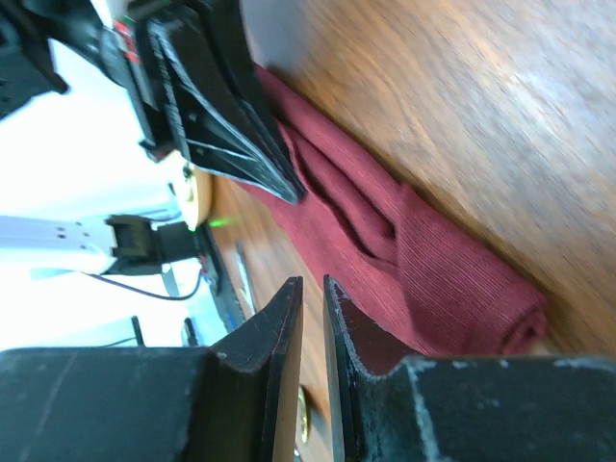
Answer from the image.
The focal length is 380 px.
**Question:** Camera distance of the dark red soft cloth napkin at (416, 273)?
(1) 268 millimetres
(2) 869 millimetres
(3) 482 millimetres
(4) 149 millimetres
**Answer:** 4

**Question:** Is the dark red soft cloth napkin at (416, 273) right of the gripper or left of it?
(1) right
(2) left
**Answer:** 1

